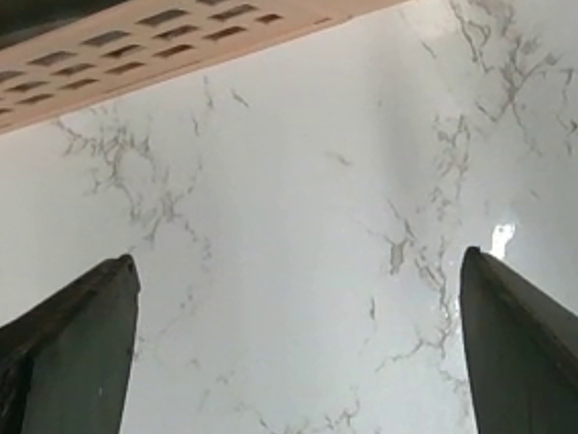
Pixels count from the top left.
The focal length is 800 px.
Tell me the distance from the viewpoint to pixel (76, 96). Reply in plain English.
Estimated at 12 inches.

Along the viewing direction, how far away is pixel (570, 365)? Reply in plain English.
Pixel (570, 365) sits about 4 inches away.

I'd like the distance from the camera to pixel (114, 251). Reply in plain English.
I'd estimate 13 inches.

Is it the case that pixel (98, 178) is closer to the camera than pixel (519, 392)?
No

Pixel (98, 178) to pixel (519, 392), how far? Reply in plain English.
It's about 10 inches.

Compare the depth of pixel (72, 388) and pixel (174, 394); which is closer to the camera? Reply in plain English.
I'd say pixel (72, 388).

